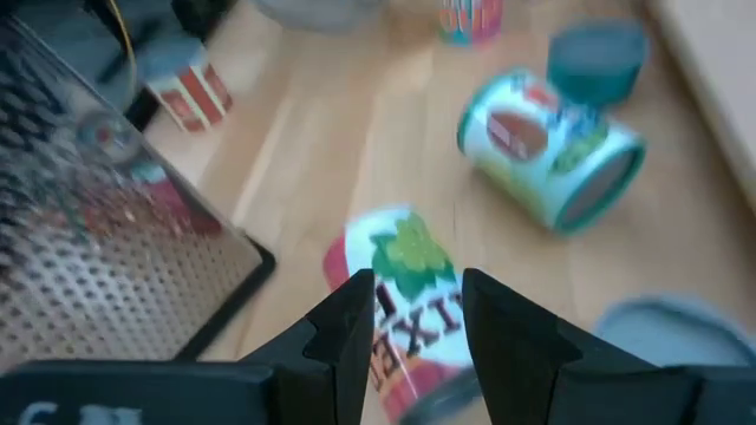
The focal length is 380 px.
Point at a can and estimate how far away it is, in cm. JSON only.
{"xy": [555, 151], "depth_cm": 19.3}
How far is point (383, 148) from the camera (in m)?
0.30
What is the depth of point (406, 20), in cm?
41.5
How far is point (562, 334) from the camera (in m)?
0.07
